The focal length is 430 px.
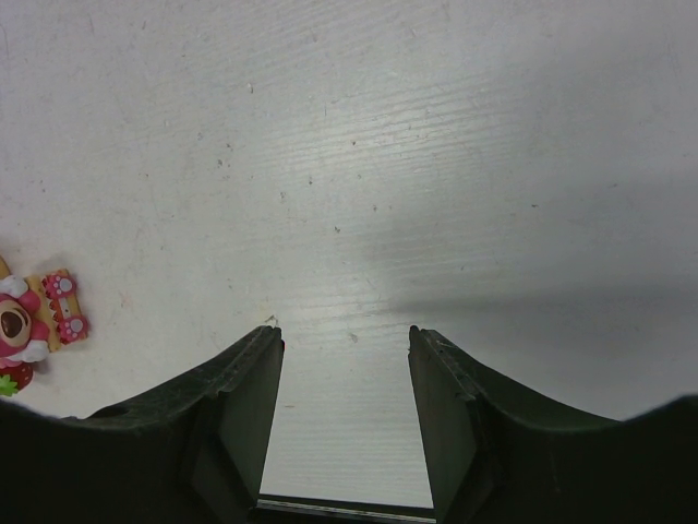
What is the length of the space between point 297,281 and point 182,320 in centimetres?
7.9

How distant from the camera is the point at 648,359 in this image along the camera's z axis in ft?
0.559

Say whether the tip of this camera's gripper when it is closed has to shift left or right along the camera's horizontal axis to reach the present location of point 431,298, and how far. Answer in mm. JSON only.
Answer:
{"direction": "right", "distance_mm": 41}

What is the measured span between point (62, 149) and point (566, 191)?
0.272 metres

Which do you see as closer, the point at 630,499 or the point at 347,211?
the point at 630,499

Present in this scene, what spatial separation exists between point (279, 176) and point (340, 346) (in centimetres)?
8.9

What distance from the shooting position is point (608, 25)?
0.154 meters

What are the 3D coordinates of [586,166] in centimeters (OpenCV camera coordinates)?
(9.3, -3.6, 16.5)

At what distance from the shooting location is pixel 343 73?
0.189 metres

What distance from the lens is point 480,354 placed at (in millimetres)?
192

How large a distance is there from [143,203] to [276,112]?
0.096 meters

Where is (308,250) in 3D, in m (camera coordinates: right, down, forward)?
(-0.019, -0.005, 0.211)

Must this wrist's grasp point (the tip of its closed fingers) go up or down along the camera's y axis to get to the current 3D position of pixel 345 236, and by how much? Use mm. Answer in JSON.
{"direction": "up", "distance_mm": 30}

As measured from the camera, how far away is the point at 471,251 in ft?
0.608

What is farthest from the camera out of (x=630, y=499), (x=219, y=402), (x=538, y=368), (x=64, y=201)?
(x=64, y=201)

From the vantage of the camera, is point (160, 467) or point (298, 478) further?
point (298, 478)

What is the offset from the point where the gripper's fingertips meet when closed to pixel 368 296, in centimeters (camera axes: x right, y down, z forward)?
(1.3, -0.2, 5.6)

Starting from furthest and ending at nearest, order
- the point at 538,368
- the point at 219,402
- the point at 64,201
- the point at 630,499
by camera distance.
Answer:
the point at 64,201 → the point at 538,368 → the point at 219,402 → the point at 630,499

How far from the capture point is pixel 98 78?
23.4 cm

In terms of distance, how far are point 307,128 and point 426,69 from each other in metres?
0.059

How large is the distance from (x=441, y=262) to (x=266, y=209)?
0.089 m

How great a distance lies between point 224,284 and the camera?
0.231m

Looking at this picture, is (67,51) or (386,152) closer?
(386,152)

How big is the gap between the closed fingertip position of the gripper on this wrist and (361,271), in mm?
57

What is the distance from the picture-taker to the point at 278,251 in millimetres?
217

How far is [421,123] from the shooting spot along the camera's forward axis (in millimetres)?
182

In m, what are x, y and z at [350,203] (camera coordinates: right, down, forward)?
(0.002, -0.026, 0.199)
